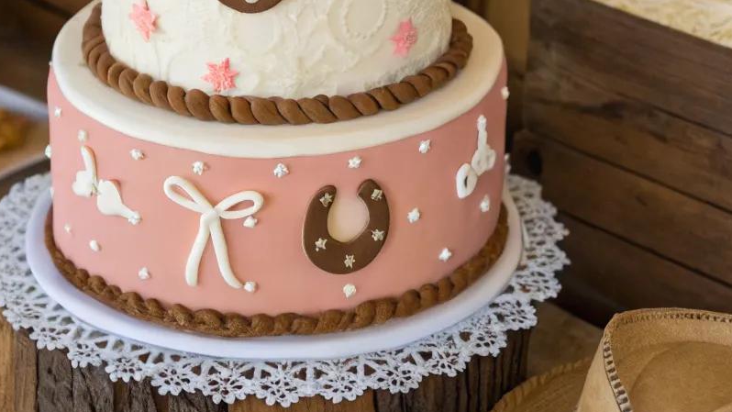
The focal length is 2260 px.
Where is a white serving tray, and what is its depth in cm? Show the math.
Location: (271, 346)
Endpoints: (38, 283), (486, 304)
Span in pixels = √((486 - 38)² + (304 - 283)²) = 448 px
Physical span ≈ 27.5 cm
Distance = focal length · physical span / span in pixels = 2260 · 27.5 / 448 = 138.7 cm
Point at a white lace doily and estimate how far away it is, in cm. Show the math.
Location: (268, 374)
Endpoints: (5, 319), (529, 323)
Span in pixels = √((529 - 5)² + (323 - 319)²) = 524 px
Physical span ≈ 32.2 cm
Distance = focal length · physical span / span in pixels = 2260 · 32.2 / 524 = 138.9 cm
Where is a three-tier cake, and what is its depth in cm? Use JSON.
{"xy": [278, 22], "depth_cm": 131.8}
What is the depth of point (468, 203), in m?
1.406
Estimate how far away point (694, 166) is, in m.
1.506
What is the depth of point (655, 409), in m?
1.261
